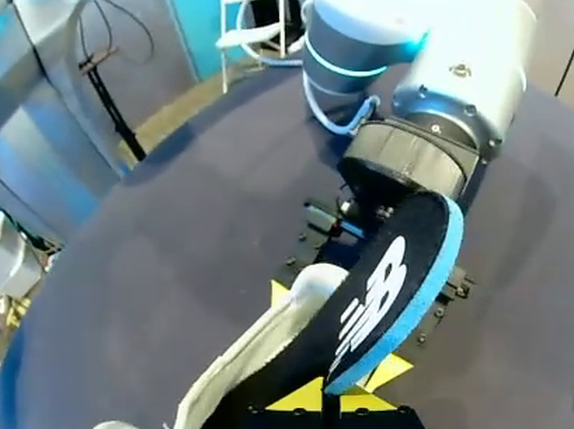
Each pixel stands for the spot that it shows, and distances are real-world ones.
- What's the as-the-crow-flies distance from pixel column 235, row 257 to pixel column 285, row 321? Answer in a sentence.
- Pixel column 235, row 257 and pixel column 285, row 321 are 6 inches apart.
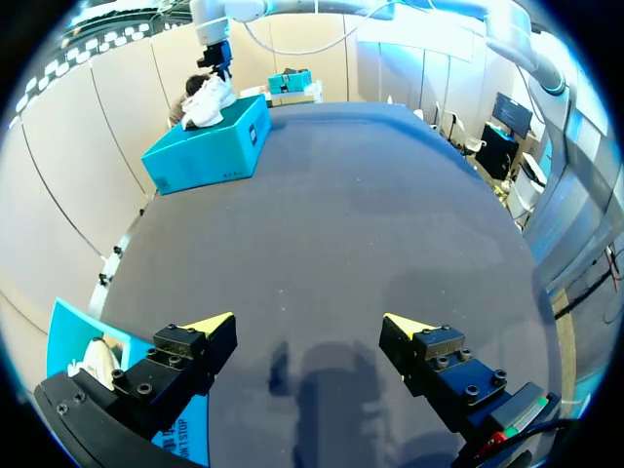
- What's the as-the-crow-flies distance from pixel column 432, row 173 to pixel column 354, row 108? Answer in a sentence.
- Pixel column 432, row 173 and pixel column 354, row 108 are 22 inches apart.
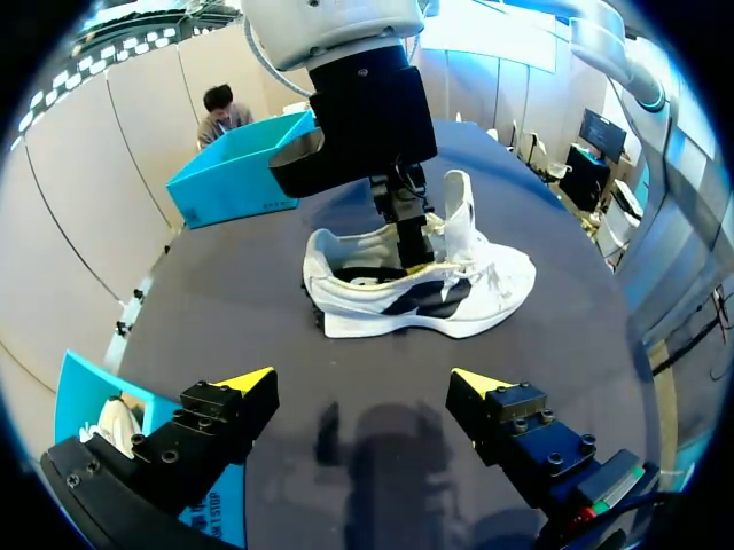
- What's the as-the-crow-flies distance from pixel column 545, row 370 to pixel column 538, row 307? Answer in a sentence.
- Pixel column 545, row 370 and pixel column 538, row 307 are 4 inches apart.
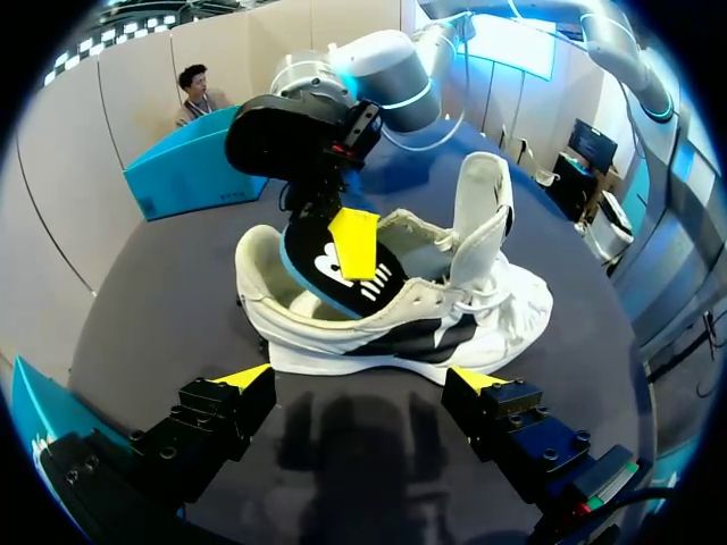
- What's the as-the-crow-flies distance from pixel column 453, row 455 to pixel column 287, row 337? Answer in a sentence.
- Pixel column 453, row 455 and pixel column 287, row 337 are 7 inches apart.
